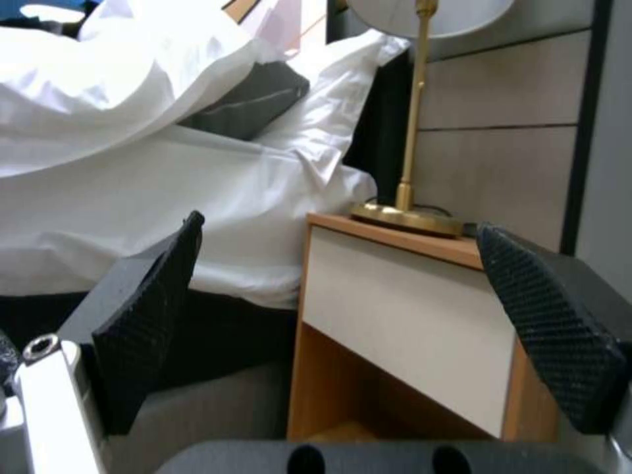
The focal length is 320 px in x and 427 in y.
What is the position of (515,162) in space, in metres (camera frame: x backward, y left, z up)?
(-0.632, -0.392, 0.109)

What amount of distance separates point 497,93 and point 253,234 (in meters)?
0.54

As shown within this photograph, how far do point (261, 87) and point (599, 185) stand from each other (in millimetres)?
625

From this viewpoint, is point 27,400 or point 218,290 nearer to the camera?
point 27,400

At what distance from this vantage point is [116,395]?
77 mm

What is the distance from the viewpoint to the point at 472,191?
0.69m

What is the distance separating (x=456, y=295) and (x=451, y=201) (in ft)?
1.16

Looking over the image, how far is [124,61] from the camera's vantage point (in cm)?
44.1

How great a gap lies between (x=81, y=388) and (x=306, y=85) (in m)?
0.73

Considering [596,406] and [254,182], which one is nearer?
[596,406]

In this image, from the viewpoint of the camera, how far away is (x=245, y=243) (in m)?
0.57

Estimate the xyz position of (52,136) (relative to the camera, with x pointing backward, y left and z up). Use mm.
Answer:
(-371, 310, 87)

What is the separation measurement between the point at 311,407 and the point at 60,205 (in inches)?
21.44

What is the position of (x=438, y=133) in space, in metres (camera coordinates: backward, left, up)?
(-0.749, -0.282, 0.179)

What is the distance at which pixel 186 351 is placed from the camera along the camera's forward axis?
1.854 ft

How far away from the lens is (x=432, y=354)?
1.447 ft

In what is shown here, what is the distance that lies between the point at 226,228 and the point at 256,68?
9.95 inches

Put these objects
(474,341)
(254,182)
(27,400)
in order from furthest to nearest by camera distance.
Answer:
(254,182)
(474,341)
(27,400)

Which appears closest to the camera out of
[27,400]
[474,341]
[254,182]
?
[27,400]

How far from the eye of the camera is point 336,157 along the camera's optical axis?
0.69 m

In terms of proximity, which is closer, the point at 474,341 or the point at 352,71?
the point at 474,341

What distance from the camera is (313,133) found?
0.72 metres

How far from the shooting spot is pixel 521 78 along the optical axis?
0.62 m
